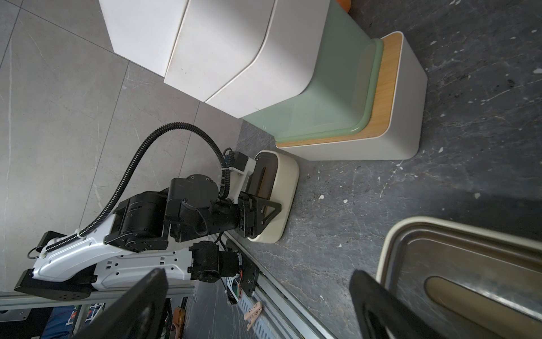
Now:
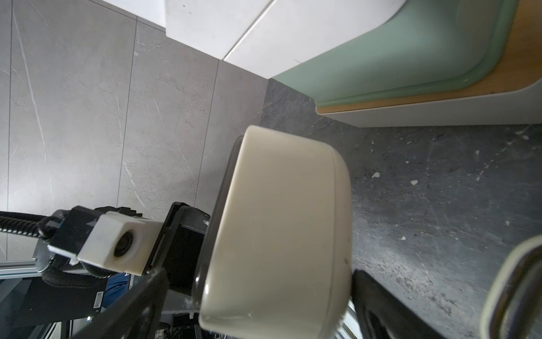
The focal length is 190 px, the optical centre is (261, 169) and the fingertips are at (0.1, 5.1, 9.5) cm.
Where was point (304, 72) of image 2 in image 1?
[263, 116]
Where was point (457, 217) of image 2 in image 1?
[371, 224]
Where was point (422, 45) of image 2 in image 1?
[325, 107]
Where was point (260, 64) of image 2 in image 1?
[231, 108]
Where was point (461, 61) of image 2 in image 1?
[349, 119]
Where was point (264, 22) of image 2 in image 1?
[234, 83]
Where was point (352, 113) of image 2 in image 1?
[299, 147]
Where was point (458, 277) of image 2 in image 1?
[374, 270]
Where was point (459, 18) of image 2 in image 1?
[342, 95]
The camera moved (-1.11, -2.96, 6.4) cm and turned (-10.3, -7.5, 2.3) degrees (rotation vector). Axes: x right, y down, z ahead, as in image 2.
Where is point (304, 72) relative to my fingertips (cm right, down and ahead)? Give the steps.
In image 1: (263, 116)
Lens distortion: small
With the camera's turn undone = (263, 116) rotated by (10.3, 7.5, -2.3) degrees = (286, 75)
Shift in x = 286 - 304 = -18 px
Pixels from centre = 286 - 261 = 25 px
Depth = (focal length * move right - pixels from centre * move ahead) / shift = (190 * (-1.11) - 25 * 6.4) / (-18) = (-210.9 - 160) / (-18) = -370.9 / (-18) = 20.6 cm
Right of the camera ≈ 4.7 cm
Down from the camera ≈ -9.9 cm
Offset = (right, down, depth) - fingertips = (4.7, -9.9, 20.6) - (0.1, 5.1, 9.5) = (4.6, -15.0, 11.1) cm
Between the fingers? no
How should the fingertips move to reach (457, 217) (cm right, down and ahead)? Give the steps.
In image 1: (371, 224)
Lens distortion: small
With the camera's turn undone = (371, 224) rotated by (10.3, 7.5, -2.3) degrees = (404, 187)
Shift in x = 404 - 457 = -53 px
Pixels from centre = 404 - 261 = 143 px
Depth = (focal length * move right - pixels from centre * move ahead) / shift = (190 * (-1.11) - 143 * 6.4) / (-53) = (-210.9 - 915.2) / (-53) = -1126.1 / (-53) = 21.2 cm
Right of the camera ≈ 22.0 cm
Down from the camera ≈ 5.0 cm
Offset = (right, down, depth) - fingertips = (22.0, 5.0, 21.2) - (0.1, 5.1, 9.5) = (21.9, -0.1, 11.7) cm
Between the fingers? no
